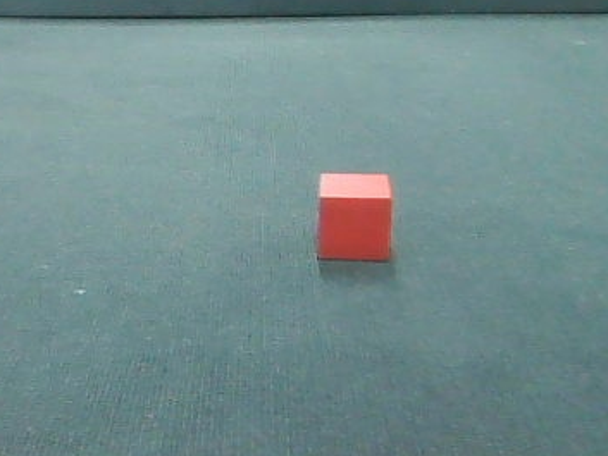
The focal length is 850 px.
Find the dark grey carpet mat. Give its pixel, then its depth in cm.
(35, 255), 45.0 cm
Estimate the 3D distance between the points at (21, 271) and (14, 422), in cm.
13.3
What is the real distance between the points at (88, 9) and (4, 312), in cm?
79.3
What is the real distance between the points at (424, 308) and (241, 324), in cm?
8.3
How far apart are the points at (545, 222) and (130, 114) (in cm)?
35.4
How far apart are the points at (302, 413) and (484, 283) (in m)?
0.14
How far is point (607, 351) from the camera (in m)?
0.35
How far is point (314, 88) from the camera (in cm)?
75.5
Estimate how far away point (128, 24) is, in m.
1.09
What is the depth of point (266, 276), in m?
0.42
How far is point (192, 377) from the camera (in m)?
0.34
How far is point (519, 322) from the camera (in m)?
0.37
